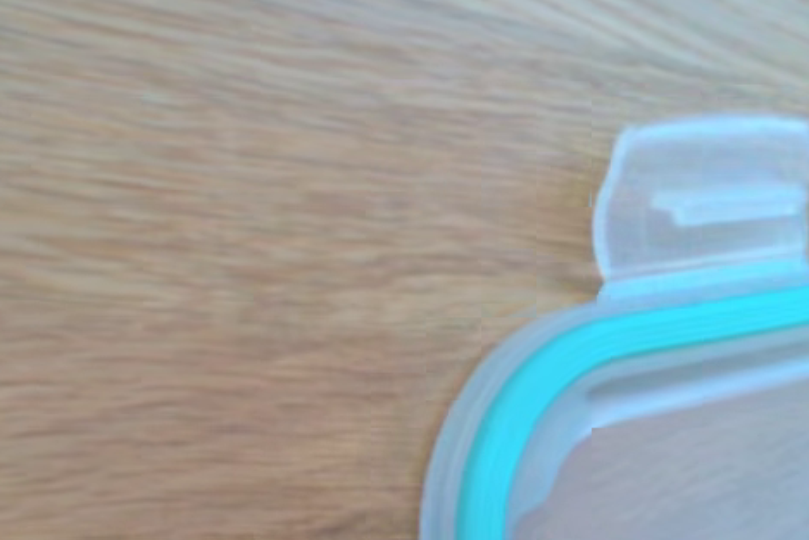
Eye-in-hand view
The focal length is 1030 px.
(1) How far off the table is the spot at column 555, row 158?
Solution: It's 0.000 metres up.
